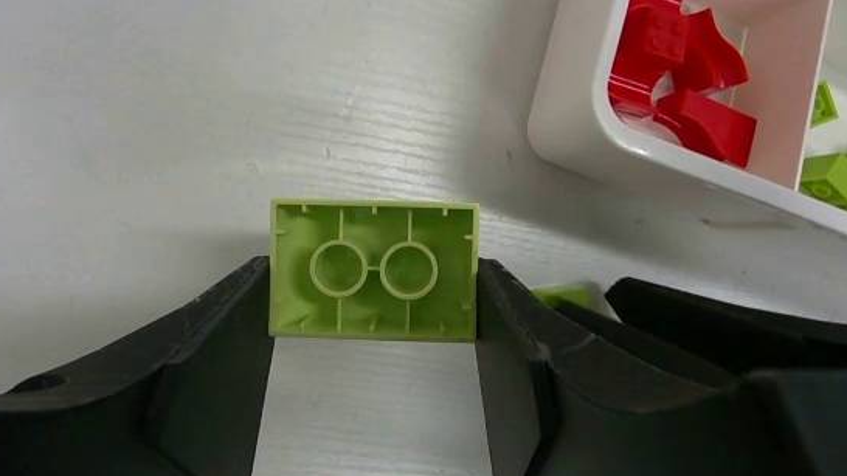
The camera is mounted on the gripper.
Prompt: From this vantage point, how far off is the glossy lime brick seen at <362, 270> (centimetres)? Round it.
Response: 14 centimetres, roughly.

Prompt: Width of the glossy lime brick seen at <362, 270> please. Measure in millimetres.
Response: Approximately 31 millimetres.

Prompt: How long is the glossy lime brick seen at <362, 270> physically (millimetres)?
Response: Best guess, 47 millimetres.

